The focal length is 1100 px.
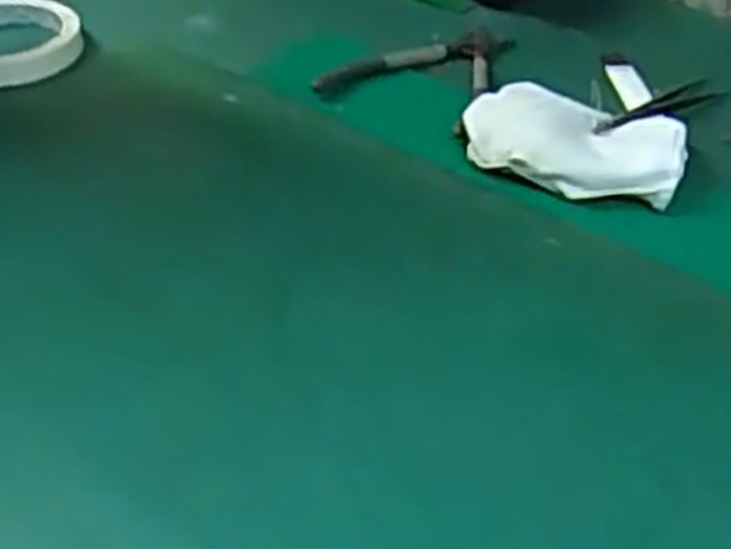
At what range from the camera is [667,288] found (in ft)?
1.785

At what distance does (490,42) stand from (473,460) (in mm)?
361

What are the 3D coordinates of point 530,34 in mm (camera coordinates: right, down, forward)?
(113, -164, 749)

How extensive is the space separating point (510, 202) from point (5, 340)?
265 millimetres

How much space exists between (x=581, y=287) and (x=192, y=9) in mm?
372

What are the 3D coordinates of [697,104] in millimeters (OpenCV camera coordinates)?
(211, -109, 684)

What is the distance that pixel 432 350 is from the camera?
520mm

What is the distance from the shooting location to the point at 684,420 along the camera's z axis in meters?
0.472

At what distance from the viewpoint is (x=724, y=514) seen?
43.4 centimetres

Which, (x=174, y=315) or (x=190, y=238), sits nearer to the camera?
(x=174, y=315)

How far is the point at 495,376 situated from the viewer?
50.8cm

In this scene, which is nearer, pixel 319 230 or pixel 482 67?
pixel 319 230

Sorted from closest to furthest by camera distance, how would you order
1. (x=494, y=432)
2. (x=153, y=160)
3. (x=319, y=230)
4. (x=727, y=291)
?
(x=494, y=432)
(x=727, y=291)
(x=319, y=230)
(x=153, y=160)

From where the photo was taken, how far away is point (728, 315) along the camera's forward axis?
523 millimetres

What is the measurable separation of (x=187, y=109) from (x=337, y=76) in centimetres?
9.3

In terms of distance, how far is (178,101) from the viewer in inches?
27.70

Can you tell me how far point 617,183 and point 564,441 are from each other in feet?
0.599

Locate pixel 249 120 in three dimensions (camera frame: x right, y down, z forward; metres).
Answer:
(-0.068, -0.092, 0.680)

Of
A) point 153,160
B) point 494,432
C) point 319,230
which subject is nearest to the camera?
point 494,432

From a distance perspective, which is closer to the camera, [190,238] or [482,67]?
[190,238]

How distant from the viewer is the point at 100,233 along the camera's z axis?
0.617 metres

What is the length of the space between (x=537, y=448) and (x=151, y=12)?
452 mm

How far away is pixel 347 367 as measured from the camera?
1.694 ft
